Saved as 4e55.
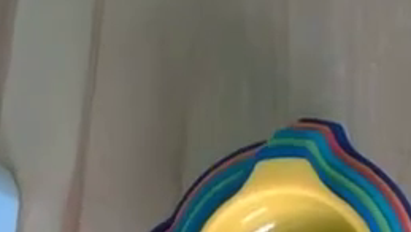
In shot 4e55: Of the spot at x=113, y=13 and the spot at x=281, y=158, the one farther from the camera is the spot at x=113, y=13.
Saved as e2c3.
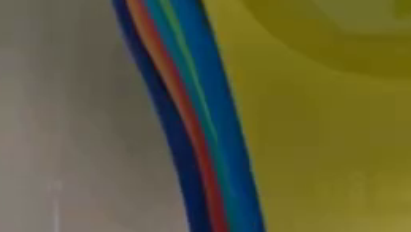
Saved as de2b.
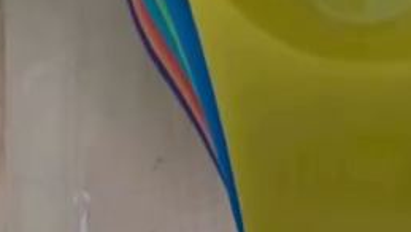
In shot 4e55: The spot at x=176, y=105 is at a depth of 25 centimeters.
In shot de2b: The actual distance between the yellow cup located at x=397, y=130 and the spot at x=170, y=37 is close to 4 centimeters.
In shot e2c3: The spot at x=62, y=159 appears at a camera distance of 15 centimeters.
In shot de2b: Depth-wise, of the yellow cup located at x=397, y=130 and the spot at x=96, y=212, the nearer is the yellow cup located at x=397, y=130.
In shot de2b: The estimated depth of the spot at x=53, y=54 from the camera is 16 centimeters.
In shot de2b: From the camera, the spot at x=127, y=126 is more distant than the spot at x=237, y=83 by 8 centimeters.
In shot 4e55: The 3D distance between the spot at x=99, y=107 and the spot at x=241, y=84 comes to 7 centimeters.
